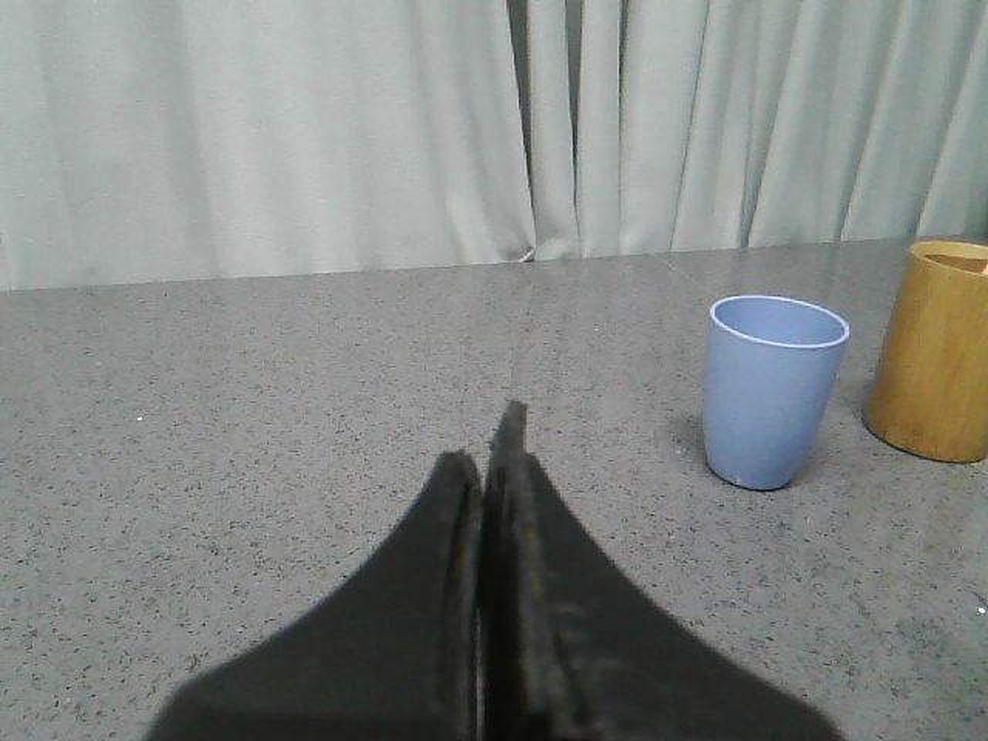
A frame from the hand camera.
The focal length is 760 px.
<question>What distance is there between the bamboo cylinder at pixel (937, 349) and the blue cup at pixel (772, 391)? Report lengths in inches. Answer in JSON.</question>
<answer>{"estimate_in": 5.3}</answer>
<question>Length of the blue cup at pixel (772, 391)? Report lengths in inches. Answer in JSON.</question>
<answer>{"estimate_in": 4.7}</answer>
